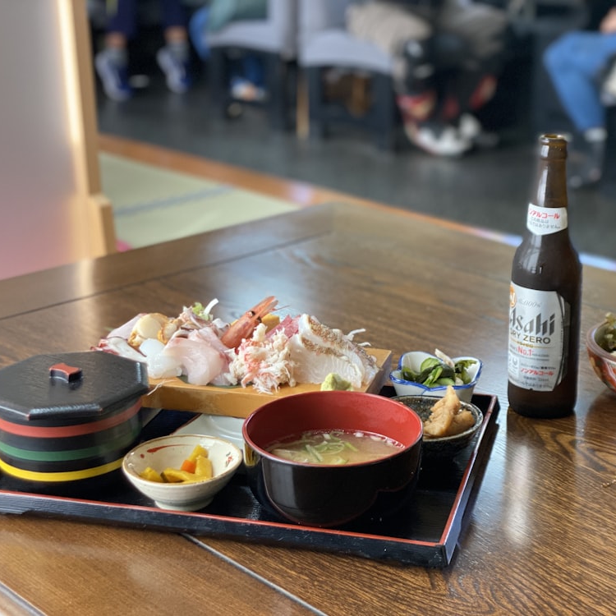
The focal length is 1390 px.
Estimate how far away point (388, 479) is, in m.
0.916
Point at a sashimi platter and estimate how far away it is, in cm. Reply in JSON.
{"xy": [243, 358], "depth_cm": 105.3}
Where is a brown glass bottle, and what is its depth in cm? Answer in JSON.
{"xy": [546, 297], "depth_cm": 104.5}
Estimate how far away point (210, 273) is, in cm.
146.3
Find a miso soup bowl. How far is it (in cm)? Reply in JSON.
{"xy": [335, 480], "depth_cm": 90.1}
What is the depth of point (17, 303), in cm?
135.2
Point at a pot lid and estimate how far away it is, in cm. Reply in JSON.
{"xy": [65, 387], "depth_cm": 96.2}
